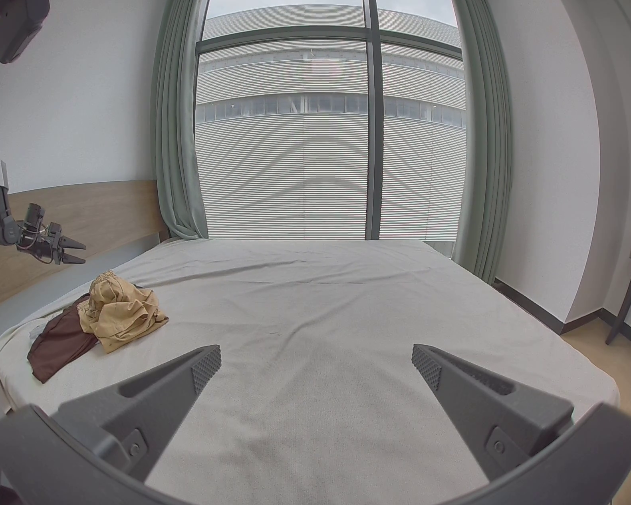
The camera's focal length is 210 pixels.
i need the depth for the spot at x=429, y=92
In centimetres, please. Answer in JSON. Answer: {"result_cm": 118.3}
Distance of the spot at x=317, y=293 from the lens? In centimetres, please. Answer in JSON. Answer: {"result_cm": 74.7}
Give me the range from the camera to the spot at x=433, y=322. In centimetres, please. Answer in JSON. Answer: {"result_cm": 55.2}
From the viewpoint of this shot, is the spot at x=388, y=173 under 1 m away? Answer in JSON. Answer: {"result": false}
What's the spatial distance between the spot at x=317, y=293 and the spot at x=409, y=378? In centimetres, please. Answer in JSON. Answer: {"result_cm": 43.6}
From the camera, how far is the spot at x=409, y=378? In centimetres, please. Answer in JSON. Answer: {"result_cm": 37.0}
